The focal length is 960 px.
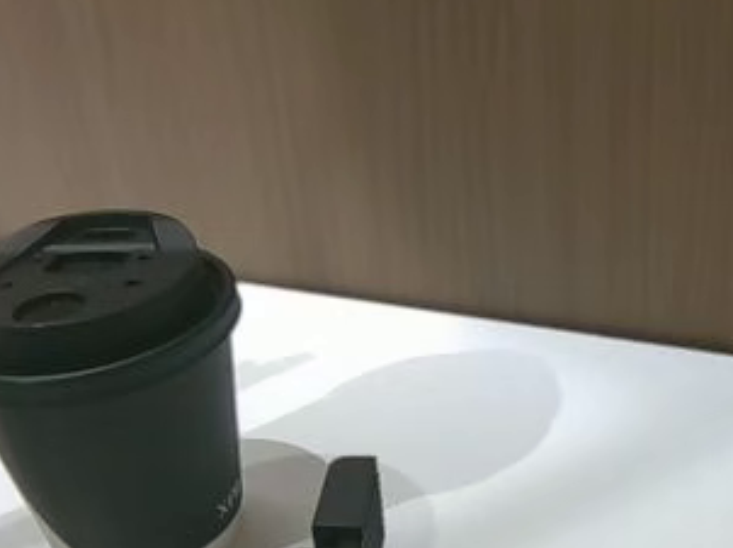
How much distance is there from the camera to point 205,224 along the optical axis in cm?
51.8

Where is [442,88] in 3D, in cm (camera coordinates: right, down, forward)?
(3.4, -8.0, 42.1)

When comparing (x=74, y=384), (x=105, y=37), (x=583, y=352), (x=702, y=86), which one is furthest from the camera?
(x=105, y=37)

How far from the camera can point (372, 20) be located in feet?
1.394

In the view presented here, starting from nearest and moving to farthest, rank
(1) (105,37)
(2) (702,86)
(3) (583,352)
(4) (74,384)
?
(4) (74,384)
(2) (702,86)
(3) (583,352)
(1) (105,37)

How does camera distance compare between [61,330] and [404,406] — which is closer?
[61,330]

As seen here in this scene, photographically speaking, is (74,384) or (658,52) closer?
(74,384)

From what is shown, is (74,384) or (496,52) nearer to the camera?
(74,384)

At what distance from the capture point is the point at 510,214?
43.0 cm

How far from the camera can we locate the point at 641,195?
39.7 cm

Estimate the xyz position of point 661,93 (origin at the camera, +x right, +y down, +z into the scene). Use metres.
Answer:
(0.119, -0.073, 0.377)

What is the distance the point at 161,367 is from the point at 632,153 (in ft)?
0.708

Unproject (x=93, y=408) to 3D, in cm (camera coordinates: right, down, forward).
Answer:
(-7.4, 3.8, 27.7)

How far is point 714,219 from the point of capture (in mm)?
386

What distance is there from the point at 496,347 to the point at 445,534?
0.411ft

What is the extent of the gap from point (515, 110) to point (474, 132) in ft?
0.073

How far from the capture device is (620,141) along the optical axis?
39.3 centimetres

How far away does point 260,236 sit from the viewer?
50.4cm

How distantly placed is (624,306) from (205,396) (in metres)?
0.207

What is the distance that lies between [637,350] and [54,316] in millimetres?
250

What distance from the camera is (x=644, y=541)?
315mm

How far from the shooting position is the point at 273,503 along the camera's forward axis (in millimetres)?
359

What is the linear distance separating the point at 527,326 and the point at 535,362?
1.27 inches
